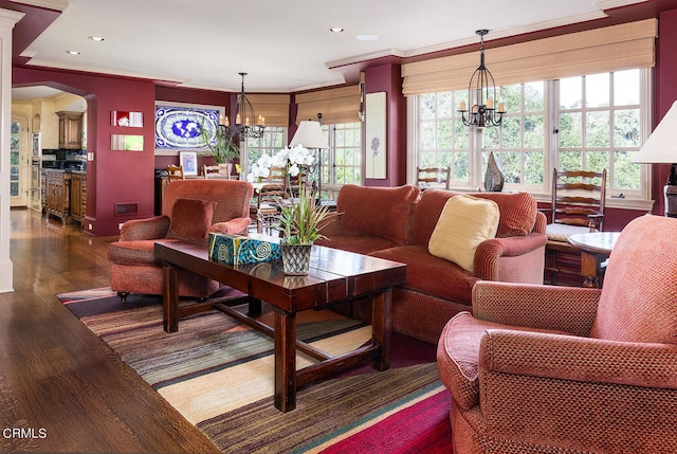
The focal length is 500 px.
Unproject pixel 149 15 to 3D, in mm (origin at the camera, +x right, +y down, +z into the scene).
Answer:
(-1715, -1922, 4520)

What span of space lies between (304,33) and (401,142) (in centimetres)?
193

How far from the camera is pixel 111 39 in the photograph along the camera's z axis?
542 cm

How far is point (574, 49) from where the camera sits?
15.1 feet

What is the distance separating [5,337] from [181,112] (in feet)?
20.5

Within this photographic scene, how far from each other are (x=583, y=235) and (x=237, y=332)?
216cm

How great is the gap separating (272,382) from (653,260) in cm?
169

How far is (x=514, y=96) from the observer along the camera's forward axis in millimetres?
5375

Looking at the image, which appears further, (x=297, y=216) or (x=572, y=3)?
(x=572, y=3)

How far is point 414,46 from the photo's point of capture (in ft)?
18.2

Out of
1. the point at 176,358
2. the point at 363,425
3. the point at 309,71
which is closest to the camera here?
the point at 363,425

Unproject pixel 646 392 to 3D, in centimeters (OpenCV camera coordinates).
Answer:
(81, 43, 131)

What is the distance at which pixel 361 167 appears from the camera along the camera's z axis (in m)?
7.31

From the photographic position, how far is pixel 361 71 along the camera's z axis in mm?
6566

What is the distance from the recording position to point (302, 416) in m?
2.07

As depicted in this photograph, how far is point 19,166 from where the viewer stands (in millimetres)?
11508

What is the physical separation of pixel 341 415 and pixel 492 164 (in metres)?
3.30

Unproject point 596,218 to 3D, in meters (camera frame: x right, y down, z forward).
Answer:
(2.17, -0.07, 4.19)

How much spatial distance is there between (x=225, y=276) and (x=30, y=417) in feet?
3.23

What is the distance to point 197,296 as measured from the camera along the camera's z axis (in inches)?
148

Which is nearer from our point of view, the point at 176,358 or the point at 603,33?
the point at 176,358

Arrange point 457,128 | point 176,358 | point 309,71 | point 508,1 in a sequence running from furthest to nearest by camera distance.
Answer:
point 309,71 > point 457,128 > point 508,1 > point 176,358

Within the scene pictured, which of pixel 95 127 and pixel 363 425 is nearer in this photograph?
pixel 363 425
